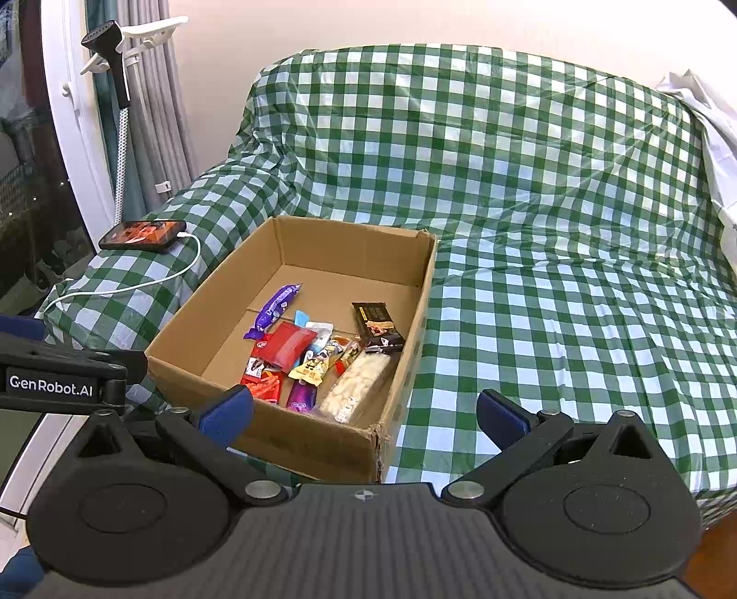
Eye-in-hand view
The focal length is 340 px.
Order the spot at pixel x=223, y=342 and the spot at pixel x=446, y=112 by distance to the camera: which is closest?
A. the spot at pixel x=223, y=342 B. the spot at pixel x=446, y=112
A. the spot at pixel x=223, y=342
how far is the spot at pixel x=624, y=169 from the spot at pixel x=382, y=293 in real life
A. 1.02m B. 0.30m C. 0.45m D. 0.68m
D. 0.68m
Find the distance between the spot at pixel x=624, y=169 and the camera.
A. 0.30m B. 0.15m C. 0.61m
C. 0.61m
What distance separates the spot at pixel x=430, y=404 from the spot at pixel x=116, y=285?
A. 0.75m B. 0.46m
B. 0.46m
